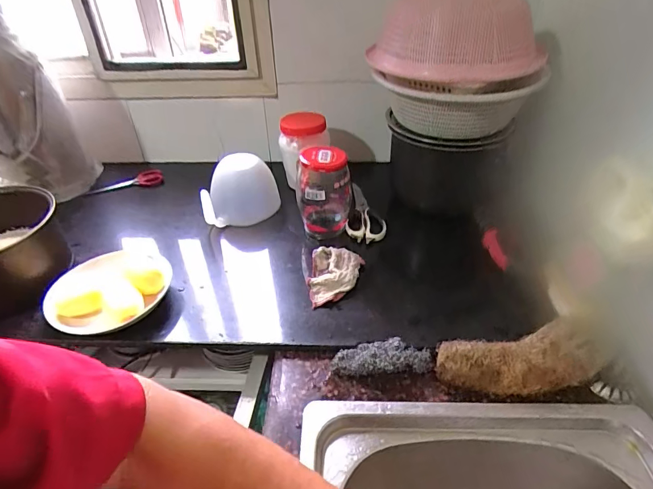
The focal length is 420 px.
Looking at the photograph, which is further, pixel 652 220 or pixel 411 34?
pixel 411 34

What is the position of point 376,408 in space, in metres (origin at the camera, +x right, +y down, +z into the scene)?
(0.063, 0.205, 0.525)

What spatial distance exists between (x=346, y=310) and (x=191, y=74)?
2.187ft

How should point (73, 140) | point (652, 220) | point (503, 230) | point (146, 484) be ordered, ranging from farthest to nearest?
point (73, 140) > point (503, 230) > point (652, 220) > point (146, 484)

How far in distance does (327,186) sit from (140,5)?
28.23 inches

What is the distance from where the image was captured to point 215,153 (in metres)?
1.155

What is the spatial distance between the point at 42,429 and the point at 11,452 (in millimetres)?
16

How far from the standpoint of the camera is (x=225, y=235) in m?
0.862

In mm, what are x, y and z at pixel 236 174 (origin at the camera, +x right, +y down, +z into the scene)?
(-189, -146, 879)

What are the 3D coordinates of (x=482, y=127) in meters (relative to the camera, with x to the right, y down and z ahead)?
(0.265, -0.200, 0.715)

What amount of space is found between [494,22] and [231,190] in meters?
0.600

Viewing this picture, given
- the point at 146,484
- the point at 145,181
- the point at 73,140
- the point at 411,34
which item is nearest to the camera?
the point at 146,484

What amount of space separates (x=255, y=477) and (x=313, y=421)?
0.797 ft

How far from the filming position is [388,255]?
0.812m

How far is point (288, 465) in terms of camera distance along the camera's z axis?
0.307m

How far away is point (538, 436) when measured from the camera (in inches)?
20.03

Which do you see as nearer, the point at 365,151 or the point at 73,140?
the point at 73,140

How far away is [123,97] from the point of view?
1.010 metres

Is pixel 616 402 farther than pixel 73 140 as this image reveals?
No

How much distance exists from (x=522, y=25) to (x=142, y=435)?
72.6 cm

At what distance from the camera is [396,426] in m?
0.521

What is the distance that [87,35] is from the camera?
945 mm

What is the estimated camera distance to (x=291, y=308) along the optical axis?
2.148 feet
